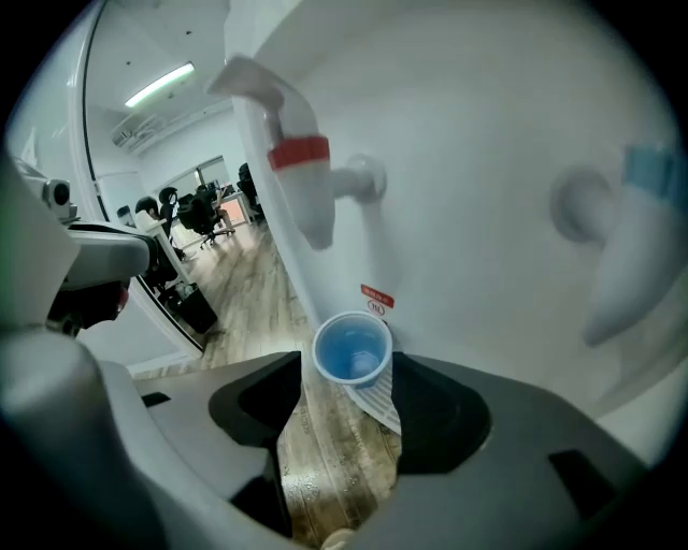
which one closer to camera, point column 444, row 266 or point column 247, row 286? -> point column 444, row 266
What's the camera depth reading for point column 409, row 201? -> 0.082 m
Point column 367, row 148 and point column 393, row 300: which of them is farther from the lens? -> point column 393, row 300
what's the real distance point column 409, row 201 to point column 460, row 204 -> 0.027 m
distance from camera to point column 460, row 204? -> 0.064 m
